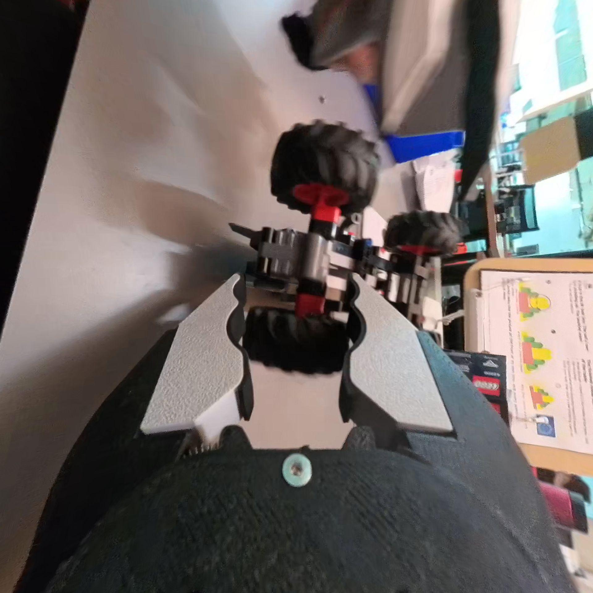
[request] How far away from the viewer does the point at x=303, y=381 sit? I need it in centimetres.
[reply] It's 24.3 cm away.
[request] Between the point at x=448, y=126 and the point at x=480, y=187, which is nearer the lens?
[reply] The point at x=448, y=126 is closest.
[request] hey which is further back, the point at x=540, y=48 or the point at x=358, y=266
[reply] The point at x=540, y=48 is further away.
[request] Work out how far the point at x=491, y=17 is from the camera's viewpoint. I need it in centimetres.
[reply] Depth: 11.2 cm.
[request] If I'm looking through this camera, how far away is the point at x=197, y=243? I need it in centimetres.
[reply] I'd estimate 17.1 cm.
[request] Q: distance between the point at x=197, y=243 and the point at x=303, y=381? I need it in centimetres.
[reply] Somewhere around 15.8 cm.
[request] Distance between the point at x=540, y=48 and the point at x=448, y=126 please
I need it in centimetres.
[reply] Approximately 667.7 cm.
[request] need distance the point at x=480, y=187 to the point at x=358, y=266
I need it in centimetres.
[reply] Straight line: 208.6 cm.
